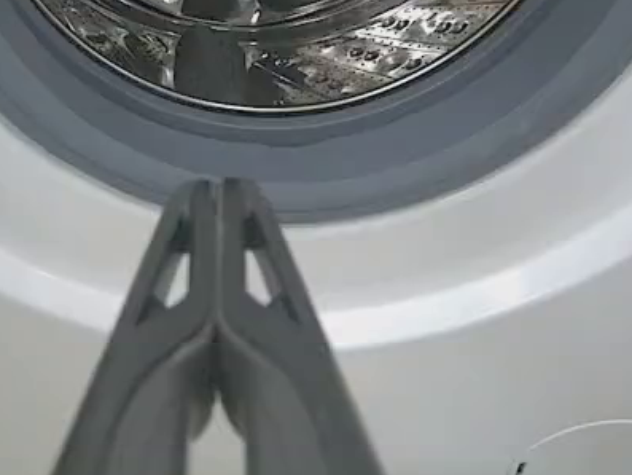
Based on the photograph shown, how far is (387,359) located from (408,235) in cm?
8.2

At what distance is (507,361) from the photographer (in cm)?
48.3

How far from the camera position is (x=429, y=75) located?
0.450 meters

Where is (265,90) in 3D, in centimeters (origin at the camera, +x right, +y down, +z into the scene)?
(-3.2, -8.9, 46.7)

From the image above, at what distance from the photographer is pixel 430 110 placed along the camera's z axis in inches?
16.89

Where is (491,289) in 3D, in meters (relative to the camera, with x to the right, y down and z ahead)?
(0.095, 0.028, 0.454)

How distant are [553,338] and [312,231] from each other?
0.513ft

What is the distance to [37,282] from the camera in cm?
41.5

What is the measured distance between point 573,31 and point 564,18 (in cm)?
1.3

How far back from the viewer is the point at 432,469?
56.5cm

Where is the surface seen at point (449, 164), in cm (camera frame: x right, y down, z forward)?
(6.5, -3.6, 39.7)

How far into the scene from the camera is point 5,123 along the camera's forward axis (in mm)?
358

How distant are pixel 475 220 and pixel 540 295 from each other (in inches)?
2.23

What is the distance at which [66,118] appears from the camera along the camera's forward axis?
0.359 metres

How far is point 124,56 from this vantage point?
0.445 meters

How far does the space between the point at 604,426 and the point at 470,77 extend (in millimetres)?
260

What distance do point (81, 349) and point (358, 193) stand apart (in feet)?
0.587

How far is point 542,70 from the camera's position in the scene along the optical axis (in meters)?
0.382
